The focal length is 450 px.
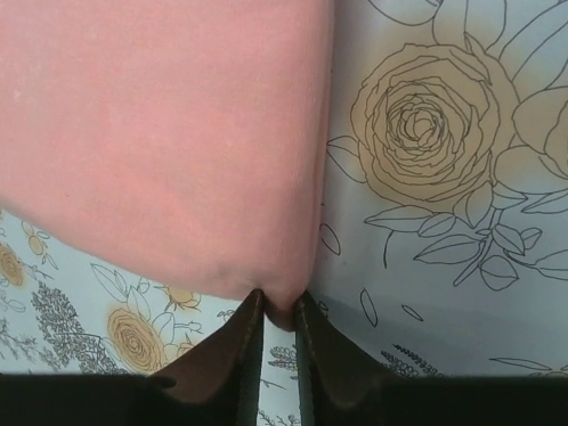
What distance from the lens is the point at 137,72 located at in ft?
0.430

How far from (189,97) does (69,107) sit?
49mm

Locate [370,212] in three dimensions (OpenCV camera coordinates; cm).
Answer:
(2.4, 0.0, 12.8)

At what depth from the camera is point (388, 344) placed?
13.8cm

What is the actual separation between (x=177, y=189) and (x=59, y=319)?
0.164 meters

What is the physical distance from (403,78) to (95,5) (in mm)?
90

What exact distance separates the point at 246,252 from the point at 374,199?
0.127ft

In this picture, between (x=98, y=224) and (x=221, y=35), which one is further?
(x=98, y=224)

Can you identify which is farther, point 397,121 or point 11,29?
point 11,29

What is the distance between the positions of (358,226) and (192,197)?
0.049 metres

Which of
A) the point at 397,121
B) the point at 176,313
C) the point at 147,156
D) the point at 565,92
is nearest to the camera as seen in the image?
the point at 565,92

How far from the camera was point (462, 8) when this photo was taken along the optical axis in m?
0.101

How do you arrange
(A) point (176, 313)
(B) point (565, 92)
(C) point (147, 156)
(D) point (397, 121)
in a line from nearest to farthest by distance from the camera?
(B) point (565, 92) → (D) point (397, 121) → (C) point (147, 156) → (A) point (176, 313)

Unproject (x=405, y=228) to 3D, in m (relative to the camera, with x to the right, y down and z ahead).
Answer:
(0.033, 0.004, 0.123)

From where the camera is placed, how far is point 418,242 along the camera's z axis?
12.3 cm

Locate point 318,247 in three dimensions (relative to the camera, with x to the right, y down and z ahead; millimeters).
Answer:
(11, 11, 141)

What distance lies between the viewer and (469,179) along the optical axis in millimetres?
111

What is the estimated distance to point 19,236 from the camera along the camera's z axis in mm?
241

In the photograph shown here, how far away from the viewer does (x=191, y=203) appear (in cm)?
13.2

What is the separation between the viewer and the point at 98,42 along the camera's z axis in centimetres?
13.5

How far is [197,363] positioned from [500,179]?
0.265 feet

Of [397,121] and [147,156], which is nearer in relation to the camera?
[397,121]

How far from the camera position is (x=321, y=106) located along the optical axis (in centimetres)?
11.3
